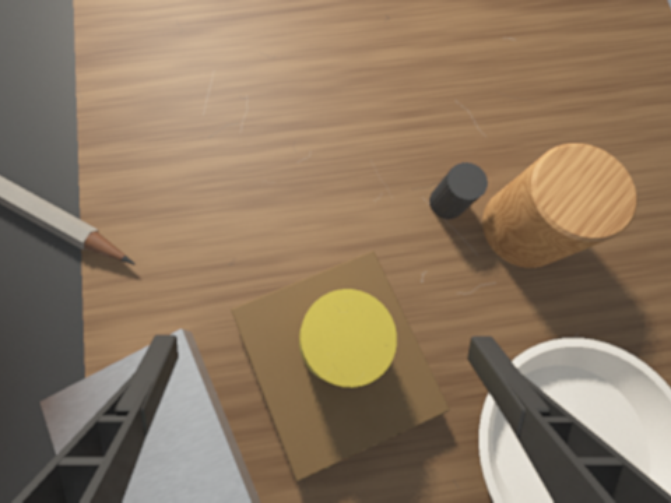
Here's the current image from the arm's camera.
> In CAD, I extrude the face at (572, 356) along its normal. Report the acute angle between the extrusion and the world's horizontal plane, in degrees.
33
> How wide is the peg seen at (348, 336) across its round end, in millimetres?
31
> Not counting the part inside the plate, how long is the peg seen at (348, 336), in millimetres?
28
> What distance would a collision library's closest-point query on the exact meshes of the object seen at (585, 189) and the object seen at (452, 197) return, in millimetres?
8
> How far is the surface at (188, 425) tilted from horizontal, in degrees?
16
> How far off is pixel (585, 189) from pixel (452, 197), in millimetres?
44
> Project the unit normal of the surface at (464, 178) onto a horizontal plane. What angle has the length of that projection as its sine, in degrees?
0
